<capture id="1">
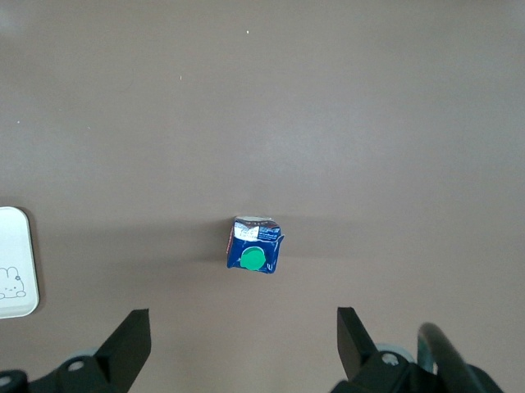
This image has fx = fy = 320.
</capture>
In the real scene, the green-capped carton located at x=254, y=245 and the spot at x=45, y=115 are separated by 50.5 cm, point to point.
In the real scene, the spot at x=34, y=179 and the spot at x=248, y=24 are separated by 51.9 cm, point to point.
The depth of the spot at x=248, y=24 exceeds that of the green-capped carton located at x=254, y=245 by 17.6 cm.
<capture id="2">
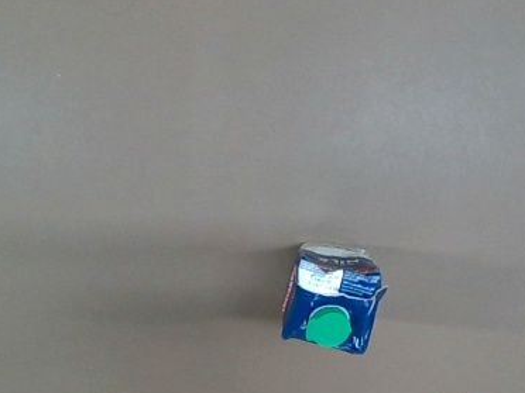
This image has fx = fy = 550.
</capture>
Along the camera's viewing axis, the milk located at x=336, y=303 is 41.3 cm out.
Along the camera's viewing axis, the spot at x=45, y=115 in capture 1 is 61.2 cm out.
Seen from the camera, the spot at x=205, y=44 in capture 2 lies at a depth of 61.9 cm.
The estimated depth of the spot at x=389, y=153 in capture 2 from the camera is 59.7 cm.
